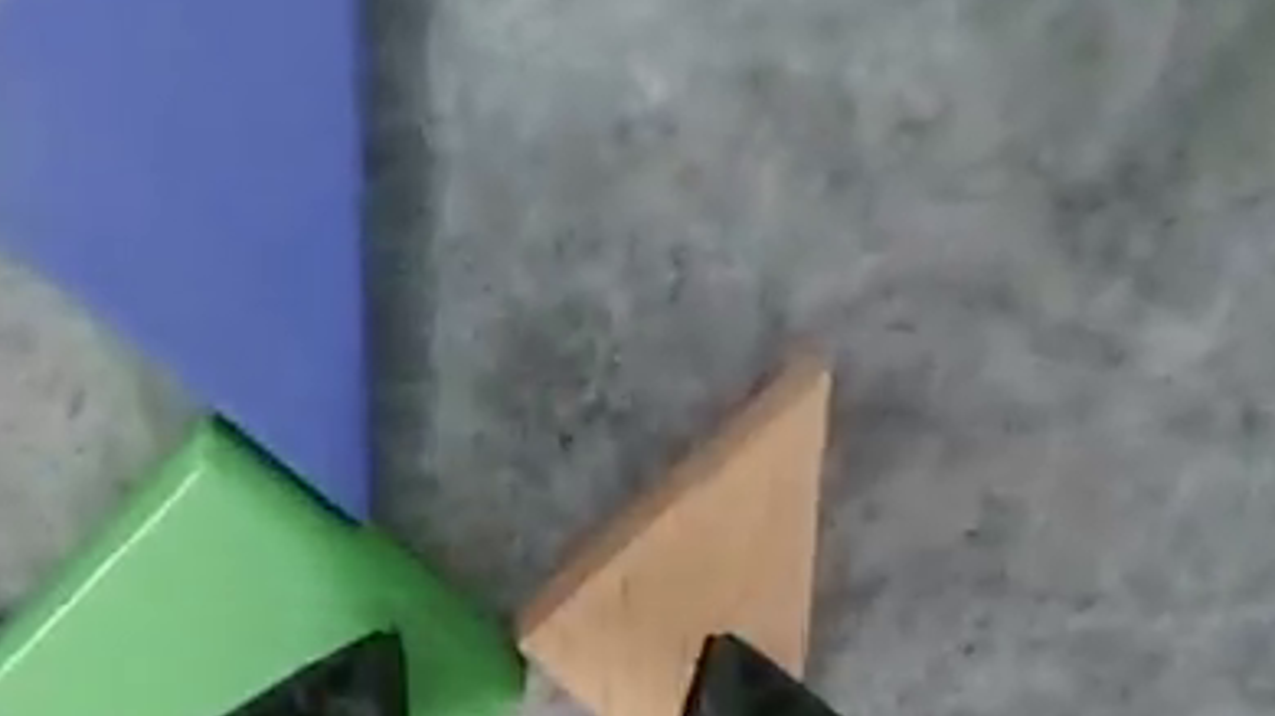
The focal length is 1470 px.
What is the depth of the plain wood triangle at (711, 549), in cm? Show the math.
Real size ~ 2.0 cm
Edges: (656, 486), (808, 661)
Apparent size = sqrt((808 - 656)**2 + (661 - 486)**2) = 232 px
Depth = focal length * real size / apparent size = 1470 * 2.0 / 232 = 12.7 cm
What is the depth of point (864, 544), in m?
0.128
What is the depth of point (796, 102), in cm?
11.5
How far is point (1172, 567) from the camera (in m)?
0.128
